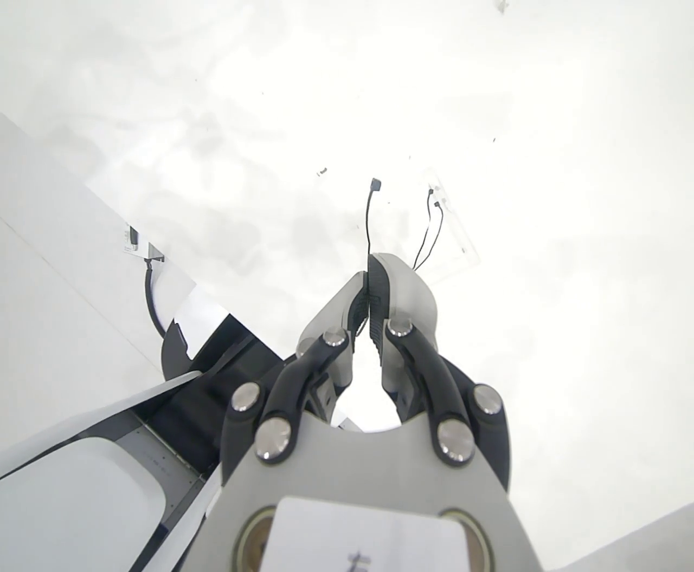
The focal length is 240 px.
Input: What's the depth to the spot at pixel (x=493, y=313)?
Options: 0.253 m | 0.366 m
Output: 0.253 m
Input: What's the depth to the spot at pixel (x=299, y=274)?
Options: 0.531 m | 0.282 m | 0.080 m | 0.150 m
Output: 0.282 m
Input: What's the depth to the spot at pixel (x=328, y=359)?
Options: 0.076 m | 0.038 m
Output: 0.076 m
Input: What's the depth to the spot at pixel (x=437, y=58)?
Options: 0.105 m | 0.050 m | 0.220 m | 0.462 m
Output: 0.220 m
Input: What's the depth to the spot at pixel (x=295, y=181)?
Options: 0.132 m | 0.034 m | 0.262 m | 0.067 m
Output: 0.262 m
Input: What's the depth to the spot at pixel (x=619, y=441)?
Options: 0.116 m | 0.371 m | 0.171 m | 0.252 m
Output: 0.252 m
